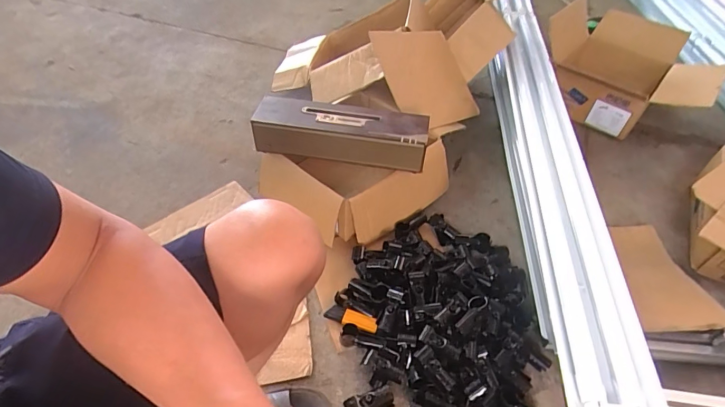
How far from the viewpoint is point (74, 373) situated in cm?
38.5

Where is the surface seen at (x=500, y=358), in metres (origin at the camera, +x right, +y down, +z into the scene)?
(0.249, 0.279, 0.735)

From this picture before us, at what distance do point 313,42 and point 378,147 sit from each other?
0.786 m

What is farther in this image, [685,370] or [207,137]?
[207,137]

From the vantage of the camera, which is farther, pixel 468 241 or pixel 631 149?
pixel 631 149

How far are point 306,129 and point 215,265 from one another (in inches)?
21.82

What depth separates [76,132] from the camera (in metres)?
1.350

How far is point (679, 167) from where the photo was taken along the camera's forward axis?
48.60 inches

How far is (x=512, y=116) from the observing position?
113.7 centimetres

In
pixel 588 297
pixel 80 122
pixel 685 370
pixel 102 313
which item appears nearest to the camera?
pixel 102 313

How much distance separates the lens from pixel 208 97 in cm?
145.2

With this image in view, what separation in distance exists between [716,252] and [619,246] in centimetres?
17.9

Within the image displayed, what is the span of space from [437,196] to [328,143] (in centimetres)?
30.9

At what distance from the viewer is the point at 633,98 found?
1232mm

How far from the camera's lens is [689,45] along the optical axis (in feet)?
5.599

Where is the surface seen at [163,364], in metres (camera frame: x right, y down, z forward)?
(-0.144, 0.116, 0.294)

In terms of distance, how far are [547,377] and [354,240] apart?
18.39 inches

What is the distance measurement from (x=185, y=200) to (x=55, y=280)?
0.782 metres

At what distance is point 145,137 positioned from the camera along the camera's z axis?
1.261 metres

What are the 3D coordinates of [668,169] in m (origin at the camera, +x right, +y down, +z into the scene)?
(0.929, -0.103, 1.237)

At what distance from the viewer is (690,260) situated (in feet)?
3.062

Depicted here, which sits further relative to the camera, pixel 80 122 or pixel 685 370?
pixel 80 122

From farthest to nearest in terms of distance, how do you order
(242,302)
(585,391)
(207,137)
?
(207,137), (585,391), (242,302)
